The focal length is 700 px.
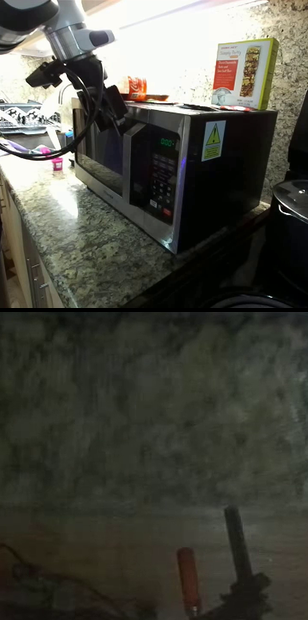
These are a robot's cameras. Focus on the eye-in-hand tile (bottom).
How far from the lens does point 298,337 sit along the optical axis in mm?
278

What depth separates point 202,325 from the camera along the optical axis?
277 millimetres

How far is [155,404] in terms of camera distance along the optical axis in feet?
0.813

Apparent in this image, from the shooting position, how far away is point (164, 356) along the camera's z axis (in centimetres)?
26.4

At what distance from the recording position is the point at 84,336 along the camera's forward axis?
0.267 m

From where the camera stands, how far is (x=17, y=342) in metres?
0.262

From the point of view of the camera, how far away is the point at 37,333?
0.266 meters

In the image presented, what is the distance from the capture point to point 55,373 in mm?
253

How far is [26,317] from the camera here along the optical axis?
27.1 cm
